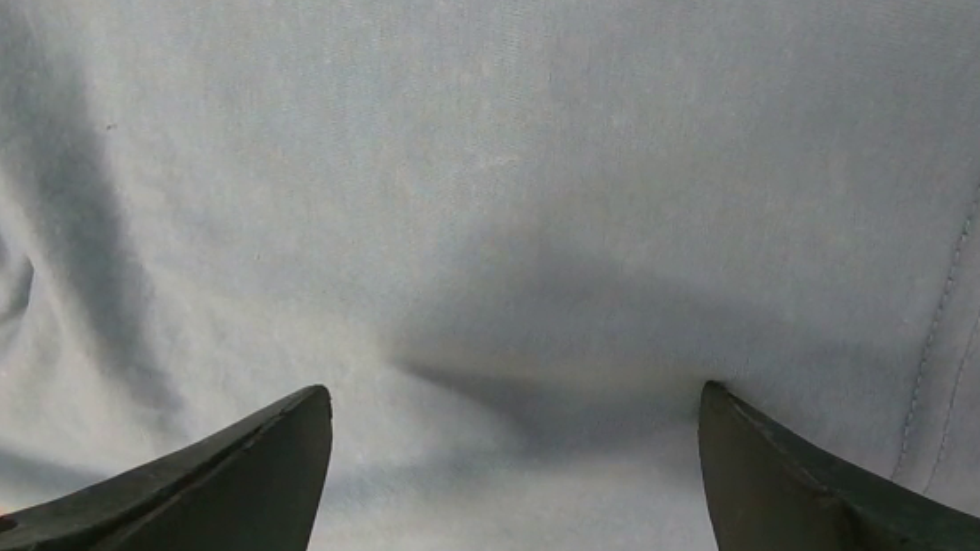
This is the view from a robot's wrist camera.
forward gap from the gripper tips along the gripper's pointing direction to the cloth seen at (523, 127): 3.5 centimeters
